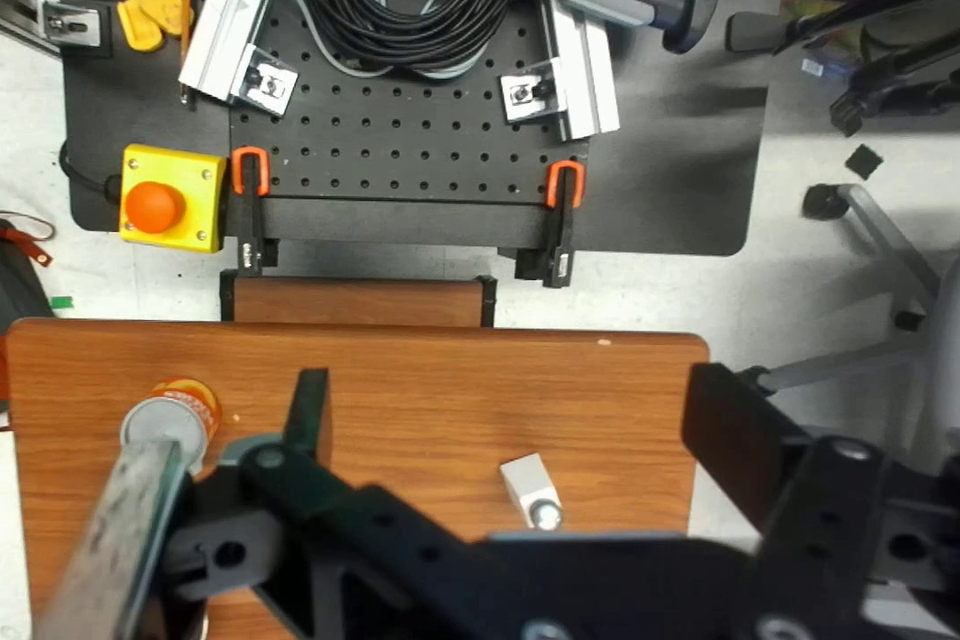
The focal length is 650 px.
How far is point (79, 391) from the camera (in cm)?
55.4
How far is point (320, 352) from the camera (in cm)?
55.5
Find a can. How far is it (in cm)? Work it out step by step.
Location: (174, 414)
Edge pixels: (138, 403), (213, 435)
Apparent size = √((213 - 138)² + (435 - 403)²) = 82 px
True size ≈ 6.2 cm
Distance from the camera = focal length × true size / apparent size = 650 × 6.2 / 82 = 49.1 cm
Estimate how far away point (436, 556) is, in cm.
8.4
